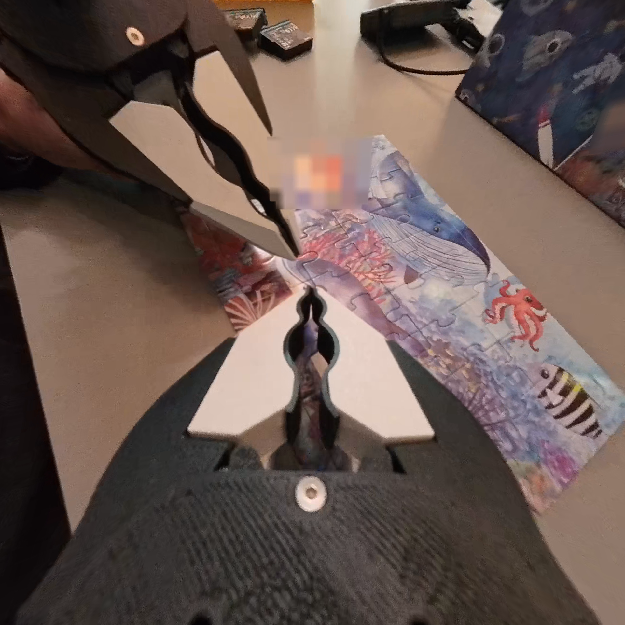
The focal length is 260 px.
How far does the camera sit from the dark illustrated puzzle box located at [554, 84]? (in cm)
It's about 25.8 centimetres away.
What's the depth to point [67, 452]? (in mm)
It's roughly 127 millimetres from the lens.
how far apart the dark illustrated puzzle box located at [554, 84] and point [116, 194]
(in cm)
Somewhere around 41.1 centimetres.
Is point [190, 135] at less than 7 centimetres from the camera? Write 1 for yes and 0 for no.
0
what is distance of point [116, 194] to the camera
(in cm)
Point [116, 194] sits about 19.3 centimetres away.
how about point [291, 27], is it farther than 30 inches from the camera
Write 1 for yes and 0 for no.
0
